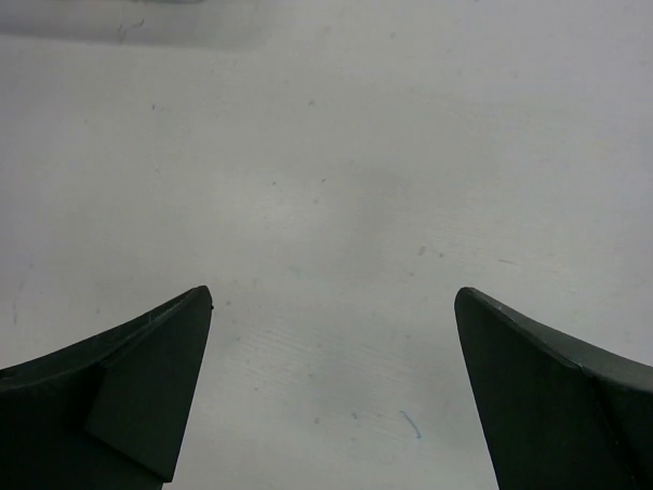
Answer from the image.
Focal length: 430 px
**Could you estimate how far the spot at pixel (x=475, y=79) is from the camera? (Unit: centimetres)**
34.3

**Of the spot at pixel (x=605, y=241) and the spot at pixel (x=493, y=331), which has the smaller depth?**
spot at pixel (x=493, y=331)

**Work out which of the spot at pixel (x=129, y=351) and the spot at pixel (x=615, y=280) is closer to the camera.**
spot at pixel (x=129, y=351)

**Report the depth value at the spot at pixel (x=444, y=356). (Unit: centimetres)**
32.7

